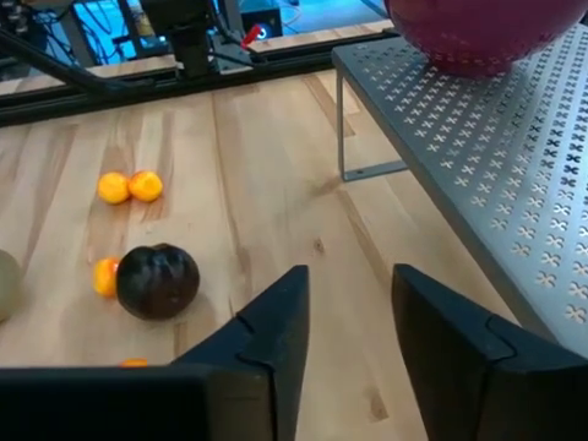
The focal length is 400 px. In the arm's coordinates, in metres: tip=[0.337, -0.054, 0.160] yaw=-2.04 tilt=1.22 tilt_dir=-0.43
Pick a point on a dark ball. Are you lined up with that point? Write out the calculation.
Dark ball: at (158, 276)
Where the gripper would land, going straight down: below the image
Offset right in the image ≈ -0.140 m
Offset up in the image ≈ 0.116 m
Image right, in the arm's axes = (cos(yaw), sin(yaw)) = (cos(-2.04), sin(-2.04)) = (-0.452, -0.892)
Image up, in the arm's axes = (-sin(yaw), cos(yaw)) = (0.892, -0.452)
Move = offset right * image right + offset up * image up = -0.140 * (-0.452, -0.892) + 0.116 * (0.892, -0.452) = (0.167, 0.072) m
Target = tip + move = (0.337, -0.054) + (0.167, 0.072) = (0.504, 0.018) m
Length of the move = sqrt(0.167^2 + 0.072^2) = 0.182 m
Lined up (within 0.02 m)? 0.182 >= 0.02, so no
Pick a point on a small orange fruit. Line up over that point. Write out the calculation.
Small orange fruit: at (145, 184)
Where the gripper would land, going straight down: below the image
Offset right in the image ≈ -0.210 m
Offset up in the image ≈ 0.267 m
Image right, in the arm's axes = (cos(yaw), sin(yaw)) = (cos(-2.04), sin(-2.04)) = (-0.452, -0.892)
Image up, in the arm's axes = (-sin(yaw), cos(yaw)) = (0.892, -0.452)
Move = offset right * image right + offset up * image up = -0.210 * (-0.452, -0.892) + 0.267 * (0.892, -0.452) = (0.333, 0.067) m
Target = tip + move = (0.337, -0.054) + (0.333, 0.067) = (0.670, 0.013) m
Length of the move = sqrt(0.333^2 + 0.067^2) = 0.340 m
Lined up already (within 0.02 m)? 0.340 >= 0.02, so no
